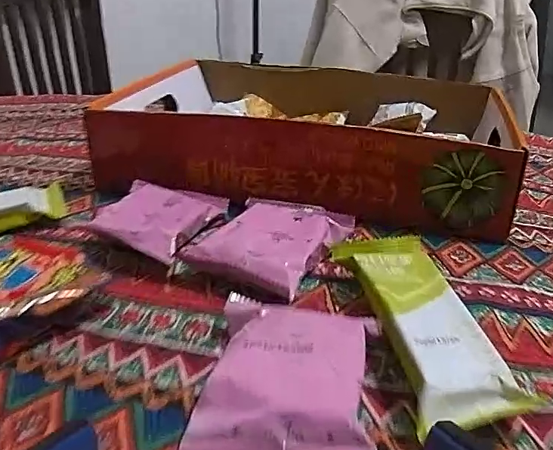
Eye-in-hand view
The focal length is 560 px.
Operator: I need to know if the open orange cardboard box seen at (309,180) is closer than 100 cm to the camera. Reply YES or NO.
Robot: YES
Operator: Of pixel (75,259) and the green-and-white bar seen at (430,331), which lies nearer to the camera?
Robot: The green-and-white bar seen at (430,331)
Operator: Depth reading at pixel (1,256)?
Robot: Approximately 29.9 cm
Operator: i need the depth for pixel (240,410)
Robot: Approximately 20.8 cm
